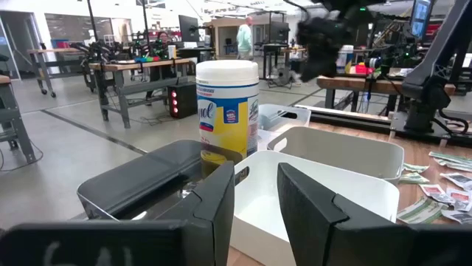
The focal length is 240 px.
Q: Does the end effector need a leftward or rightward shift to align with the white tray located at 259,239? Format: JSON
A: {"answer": "right"}
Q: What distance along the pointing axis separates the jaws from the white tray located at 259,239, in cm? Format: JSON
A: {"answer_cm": 11.2}
